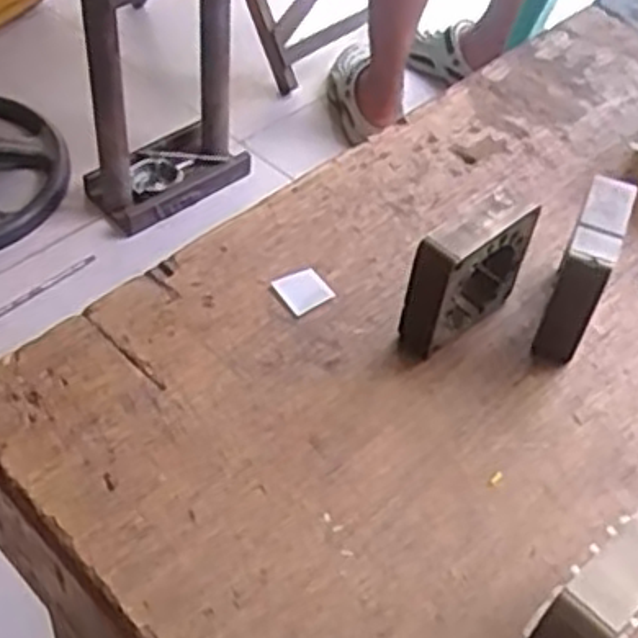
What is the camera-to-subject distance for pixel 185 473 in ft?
1.471

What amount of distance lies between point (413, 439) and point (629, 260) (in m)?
0.194

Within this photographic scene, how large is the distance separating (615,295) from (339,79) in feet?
4.173

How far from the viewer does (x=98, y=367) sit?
485 mm

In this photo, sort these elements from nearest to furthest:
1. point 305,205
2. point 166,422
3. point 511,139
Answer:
point 166,422 < point 305,205 < point 511,139

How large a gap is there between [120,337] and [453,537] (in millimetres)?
202

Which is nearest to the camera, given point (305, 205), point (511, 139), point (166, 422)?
point (166, 422)

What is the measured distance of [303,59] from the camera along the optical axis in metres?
1.772

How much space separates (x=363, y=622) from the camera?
40.5 cm

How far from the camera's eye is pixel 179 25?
73.83 inches

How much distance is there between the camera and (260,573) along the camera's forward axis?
1.370ft

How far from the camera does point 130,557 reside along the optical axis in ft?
1.366

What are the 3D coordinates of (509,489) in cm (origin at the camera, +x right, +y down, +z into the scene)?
(9.1, 8.2, 45.8)

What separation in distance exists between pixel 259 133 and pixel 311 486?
53.63 inches

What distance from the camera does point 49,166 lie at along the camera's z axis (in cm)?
158.9

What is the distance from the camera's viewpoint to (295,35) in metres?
1.743

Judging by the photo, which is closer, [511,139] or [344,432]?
[344,432]

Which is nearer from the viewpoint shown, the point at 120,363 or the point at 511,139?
the point at 120,363

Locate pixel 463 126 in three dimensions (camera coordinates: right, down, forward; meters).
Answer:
(0.100, -0.135, 0.647)

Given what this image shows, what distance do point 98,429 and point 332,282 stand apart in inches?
6.44

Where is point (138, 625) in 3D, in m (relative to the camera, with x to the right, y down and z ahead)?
(-0.078, 0.130, 0.394)

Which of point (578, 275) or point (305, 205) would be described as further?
point (305, 205)

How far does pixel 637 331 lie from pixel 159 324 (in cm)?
27.1
